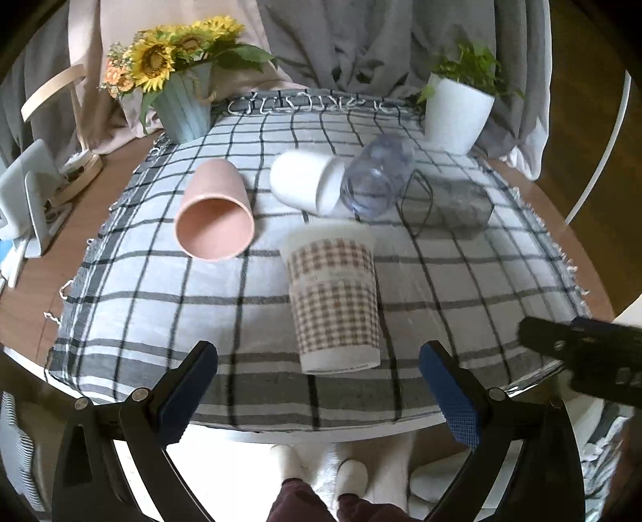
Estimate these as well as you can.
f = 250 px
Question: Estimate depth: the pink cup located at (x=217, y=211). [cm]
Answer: 25.4cm.

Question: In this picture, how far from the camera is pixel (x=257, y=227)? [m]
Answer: 0.252m.

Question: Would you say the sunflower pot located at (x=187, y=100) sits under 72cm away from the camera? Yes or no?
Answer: Yes.

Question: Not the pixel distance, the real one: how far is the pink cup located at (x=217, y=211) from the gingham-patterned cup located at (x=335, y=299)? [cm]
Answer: 18.4cm.

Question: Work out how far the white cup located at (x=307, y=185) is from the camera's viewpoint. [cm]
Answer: 22.2cm.

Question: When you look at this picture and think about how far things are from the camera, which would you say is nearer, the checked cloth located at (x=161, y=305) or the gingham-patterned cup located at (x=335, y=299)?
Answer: The gingham-patterned cup.

